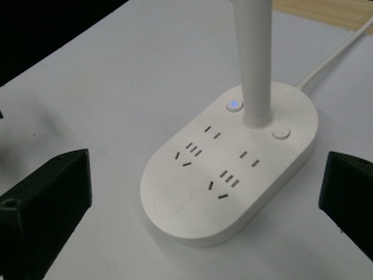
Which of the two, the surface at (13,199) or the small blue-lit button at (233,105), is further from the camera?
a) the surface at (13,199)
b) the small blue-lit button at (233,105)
b

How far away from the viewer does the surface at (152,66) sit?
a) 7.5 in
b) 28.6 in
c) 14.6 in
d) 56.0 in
c

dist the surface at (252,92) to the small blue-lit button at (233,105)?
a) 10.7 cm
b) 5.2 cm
b

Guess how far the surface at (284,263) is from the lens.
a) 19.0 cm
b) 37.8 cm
a

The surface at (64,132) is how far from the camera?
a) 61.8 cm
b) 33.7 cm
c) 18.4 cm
b

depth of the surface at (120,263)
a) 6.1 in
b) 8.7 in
b

